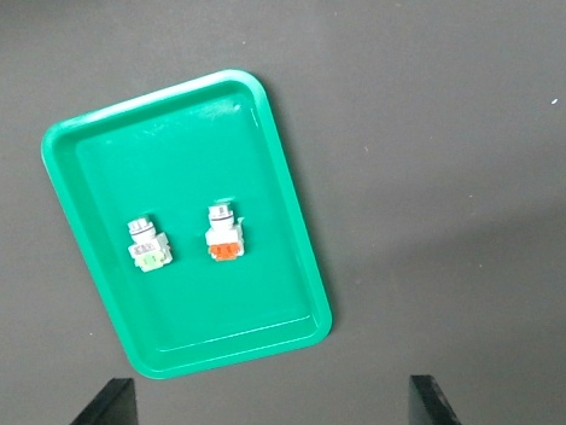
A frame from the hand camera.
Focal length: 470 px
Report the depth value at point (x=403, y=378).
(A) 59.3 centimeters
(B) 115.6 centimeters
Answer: A
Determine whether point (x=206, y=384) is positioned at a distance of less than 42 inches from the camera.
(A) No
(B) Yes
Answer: B
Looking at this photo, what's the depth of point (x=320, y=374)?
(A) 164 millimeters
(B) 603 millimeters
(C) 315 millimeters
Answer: B
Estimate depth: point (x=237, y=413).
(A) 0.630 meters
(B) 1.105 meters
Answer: A
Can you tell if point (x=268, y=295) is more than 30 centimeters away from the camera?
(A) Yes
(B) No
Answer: A
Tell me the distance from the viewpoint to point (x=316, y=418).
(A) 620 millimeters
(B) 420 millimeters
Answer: A
